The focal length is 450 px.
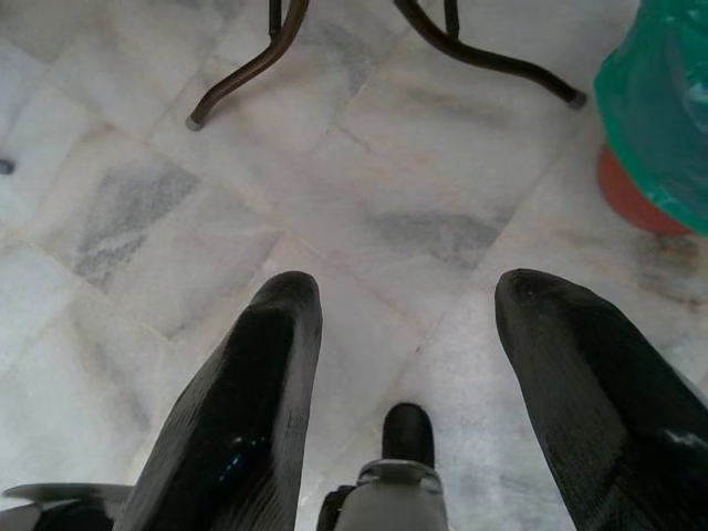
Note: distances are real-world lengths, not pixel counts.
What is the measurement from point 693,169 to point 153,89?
0.854 meters

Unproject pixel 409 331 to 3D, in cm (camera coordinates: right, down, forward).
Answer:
(8.4, 10.3, 65.9)

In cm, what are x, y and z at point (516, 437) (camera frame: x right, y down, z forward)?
(22.4, 24.2, 60.9)

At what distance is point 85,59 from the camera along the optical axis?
0.877 m

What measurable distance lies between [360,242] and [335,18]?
42.7cm

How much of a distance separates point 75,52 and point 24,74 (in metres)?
0.114

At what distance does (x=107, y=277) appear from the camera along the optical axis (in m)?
0.757

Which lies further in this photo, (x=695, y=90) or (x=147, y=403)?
(x=147, y=403)

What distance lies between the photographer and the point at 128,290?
745 mm

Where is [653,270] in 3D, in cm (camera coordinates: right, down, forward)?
(43.1, 1.2, 63.3)

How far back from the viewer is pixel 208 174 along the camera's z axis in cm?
77.1

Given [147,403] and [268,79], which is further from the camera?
[268,79]

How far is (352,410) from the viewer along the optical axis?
646 mm

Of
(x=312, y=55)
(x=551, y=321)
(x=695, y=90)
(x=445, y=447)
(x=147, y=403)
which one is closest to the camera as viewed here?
(x=551, y=321)

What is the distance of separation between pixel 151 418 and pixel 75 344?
18.9cm

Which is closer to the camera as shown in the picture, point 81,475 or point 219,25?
point 81,475

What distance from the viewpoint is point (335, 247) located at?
704 mm

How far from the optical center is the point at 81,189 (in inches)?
31.94

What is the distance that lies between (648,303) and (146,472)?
2.369 ft

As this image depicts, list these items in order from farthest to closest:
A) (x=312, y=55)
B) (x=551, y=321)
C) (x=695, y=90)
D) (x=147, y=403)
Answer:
(x=312, y=55), (x=147, y=403), (x=695, y=90), (x=551, y=321)

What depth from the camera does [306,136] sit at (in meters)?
0.755

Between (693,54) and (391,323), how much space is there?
18.10 inches

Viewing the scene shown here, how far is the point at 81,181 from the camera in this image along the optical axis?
0.816 m
